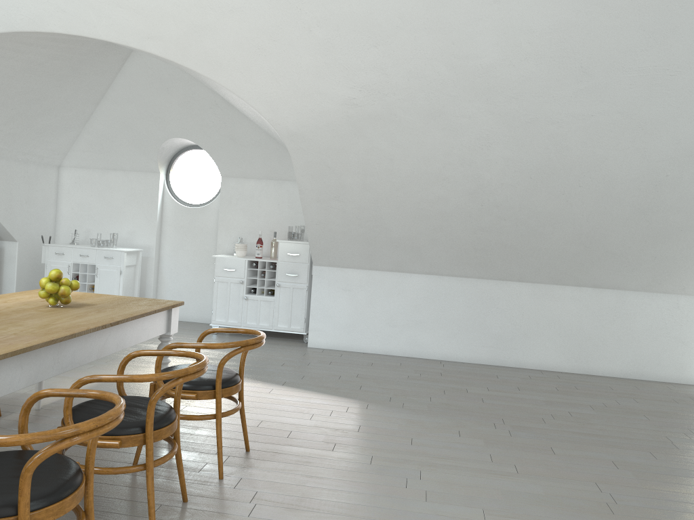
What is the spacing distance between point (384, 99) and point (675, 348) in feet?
13.4

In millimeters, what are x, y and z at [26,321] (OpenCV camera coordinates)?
(-1547, 382, 2896)

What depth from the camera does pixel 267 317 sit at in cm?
693

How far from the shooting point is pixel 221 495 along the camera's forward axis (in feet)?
9.68

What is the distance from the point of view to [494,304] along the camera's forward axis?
6.39 m

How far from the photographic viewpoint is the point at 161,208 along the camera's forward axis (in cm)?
772

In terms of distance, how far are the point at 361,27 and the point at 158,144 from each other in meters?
3.96

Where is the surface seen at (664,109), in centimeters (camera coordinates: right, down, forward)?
(226, -95, 428)

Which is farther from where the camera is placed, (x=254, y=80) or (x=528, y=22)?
(x=254, y=80)

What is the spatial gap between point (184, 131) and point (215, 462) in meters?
4.60

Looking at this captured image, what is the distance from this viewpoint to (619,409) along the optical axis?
5.00m

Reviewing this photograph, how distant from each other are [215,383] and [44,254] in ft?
16.4

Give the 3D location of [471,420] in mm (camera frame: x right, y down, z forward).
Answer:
(919, 1318, 4441)

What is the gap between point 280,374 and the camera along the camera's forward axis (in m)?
5.37

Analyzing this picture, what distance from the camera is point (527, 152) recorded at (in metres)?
4.80

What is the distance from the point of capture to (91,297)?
3817 millimetres

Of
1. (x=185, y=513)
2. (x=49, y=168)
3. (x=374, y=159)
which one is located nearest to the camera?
(x=185, y=513)

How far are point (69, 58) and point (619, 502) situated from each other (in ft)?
18.8

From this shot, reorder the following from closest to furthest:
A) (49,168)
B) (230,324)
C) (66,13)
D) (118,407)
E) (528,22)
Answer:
(118,407)
(528,22)
(66,13)
(230,324)
(49,168)

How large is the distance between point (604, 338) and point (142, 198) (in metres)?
5.68

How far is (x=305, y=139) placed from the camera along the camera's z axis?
502cm

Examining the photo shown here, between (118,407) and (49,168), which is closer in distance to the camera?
(118,407)

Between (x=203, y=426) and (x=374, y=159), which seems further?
(x=374, y=159)
